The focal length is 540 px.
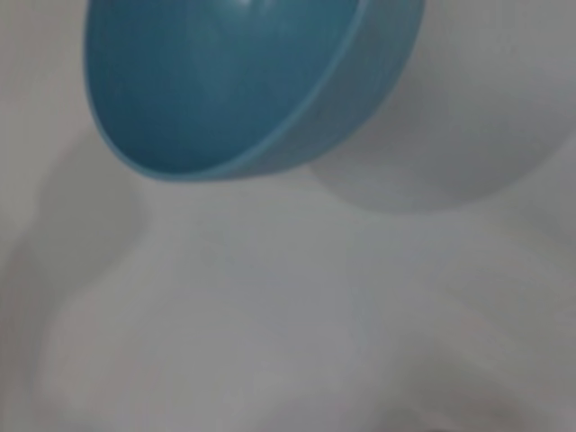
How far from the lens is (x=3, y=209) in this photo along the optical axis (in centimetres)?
43.1

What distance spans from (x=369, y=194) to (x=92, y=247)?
197 millimetres

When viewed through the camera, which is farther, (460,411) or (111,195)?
(111,195)

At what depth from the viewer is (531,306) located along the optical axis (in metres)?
0.216

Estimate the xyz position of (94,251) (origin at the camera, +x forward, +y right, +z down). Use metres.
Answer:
(0.361, -0.132, 0.023)

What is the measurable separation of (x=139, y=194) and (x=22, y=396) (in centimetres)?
14.5

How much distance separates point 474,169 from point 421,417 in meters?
0.110

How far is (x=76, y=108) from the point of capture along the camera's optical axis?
43.2 cm

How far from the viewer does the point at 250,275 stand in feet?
0.953

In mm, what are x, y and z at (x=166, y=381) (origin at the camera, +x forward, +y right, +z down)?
(292, -68, 87)

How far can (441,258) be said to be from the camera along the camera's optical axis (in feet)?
0.790

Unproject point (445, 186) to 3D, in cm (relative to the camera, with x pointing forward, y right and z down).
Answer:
(25.2, 7.0, -1.4)

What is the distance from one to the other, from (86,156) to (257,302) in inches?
7.94

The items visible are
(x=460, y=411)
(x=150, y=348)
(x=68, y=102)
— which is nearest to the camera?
(x=460, y=411)

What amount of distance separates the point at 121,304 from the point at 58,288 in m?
0.064

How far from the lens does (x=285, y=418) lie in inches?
9.89

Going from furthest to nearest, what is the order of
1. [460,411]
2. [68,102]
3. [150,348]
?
[68,102], [150,348], [460,411]

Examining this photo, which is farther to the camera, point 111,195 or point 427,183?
point 111,195

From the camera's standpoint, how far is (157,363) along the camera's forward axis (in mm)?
299

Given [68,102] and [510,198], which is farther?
[68,102]

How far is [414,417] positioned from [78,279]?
23.6 cm

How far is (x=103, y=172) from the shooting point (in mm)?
387

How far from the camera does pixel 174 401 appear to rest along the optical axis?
284 mm
